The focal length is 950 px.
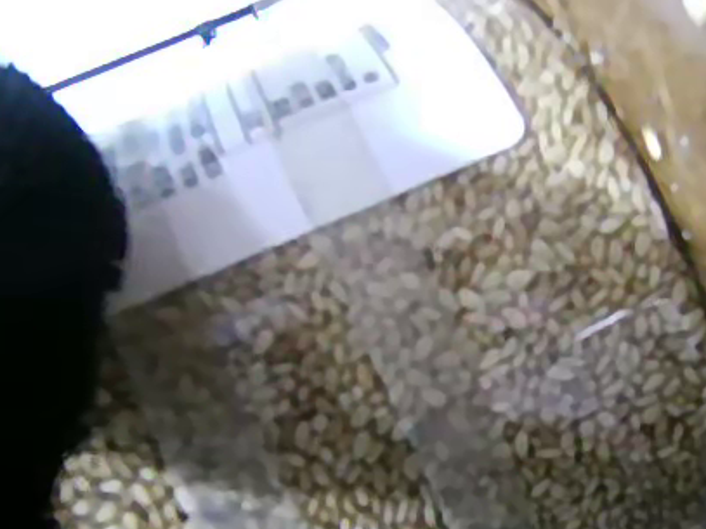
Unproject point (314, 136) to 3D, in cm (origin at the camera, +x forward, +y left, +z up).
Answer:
(10.2, 0.3, 1.3)

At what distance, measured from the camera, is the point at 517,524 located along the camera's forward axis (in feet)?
0.31

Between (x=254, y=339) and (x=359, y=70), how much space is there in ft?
0.10

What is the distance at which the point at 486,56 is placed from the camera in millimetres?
104

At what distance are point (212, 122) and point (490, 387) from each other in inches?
1.58

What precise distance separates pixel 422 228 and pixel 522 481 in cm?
2.8

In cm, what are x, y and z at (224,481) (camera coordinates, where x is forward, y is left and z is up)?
(9.2, 1.2, -2.1)

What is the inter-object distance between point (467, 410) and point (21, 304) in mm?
42

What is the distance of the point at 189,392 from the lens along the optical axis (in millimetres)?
92

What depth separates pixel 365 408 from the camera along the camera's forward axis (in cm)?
9.4

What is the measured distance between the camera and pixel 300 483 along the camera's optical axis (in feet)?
0.30

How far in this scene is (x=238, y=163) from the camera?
0.10 m

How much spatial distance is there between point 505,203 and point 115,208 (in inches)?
1.47

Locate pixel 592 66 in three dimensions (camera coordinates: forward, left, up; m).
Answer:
(0.099, -0.025, 0.020)

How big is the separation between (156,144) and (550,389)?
0.157ft

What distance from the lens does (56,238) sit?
0.258 ft

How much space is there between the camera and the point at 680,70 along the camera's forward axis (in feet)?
0.26

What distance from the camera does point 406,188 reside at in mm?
99
